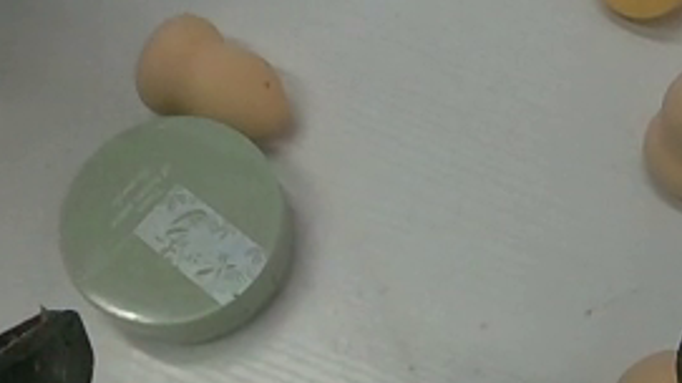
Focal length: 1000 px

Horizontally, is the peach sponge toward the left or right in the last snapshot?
Left.
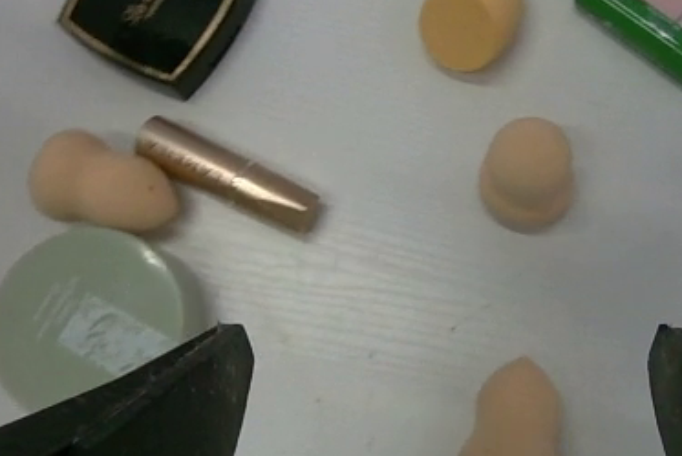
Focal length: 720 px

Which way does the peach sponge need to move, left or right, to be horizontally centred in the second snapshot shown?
Left.
